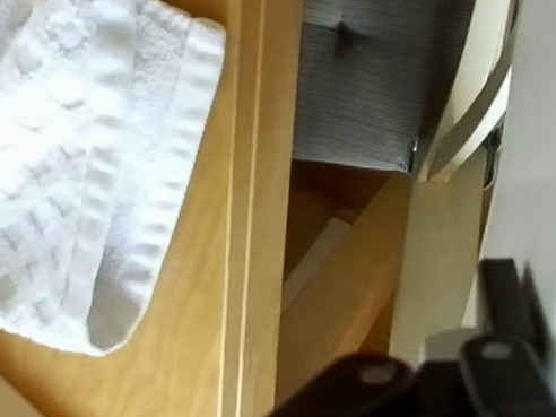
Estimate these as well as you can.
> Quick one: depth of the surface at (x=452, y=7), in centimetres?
Relative to the camera, the surface at (x=452, y=7) sits at a depth of 57.0 cm.
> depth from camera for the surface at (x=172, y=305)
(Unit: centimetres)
The camera sees the surface at (x=172, y=305) at a depth of 39.4 cm.
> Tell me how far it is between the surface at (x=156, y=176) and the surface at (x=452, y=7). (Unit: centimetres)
distance from the surface at (x=156, y=176) to the surface at (x=452, y=7) is roughly 30.8 cm
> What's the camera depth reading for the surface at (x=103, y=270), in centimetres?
The surface at (x=103, y=270) appears at a camera distance of 36.3 cm.
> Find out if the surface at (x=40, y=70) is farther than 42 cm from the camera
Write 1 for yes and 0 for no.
0
